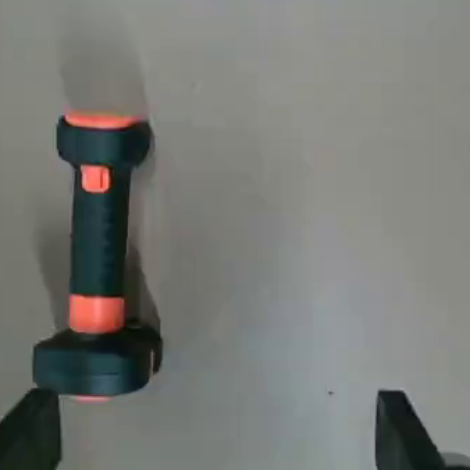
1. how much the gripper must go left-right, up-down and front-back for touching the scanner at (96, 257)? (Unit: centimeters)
It needs 8.2 centimeters to the left, 1.1 centimeters up and 15.5 centimeters forward.
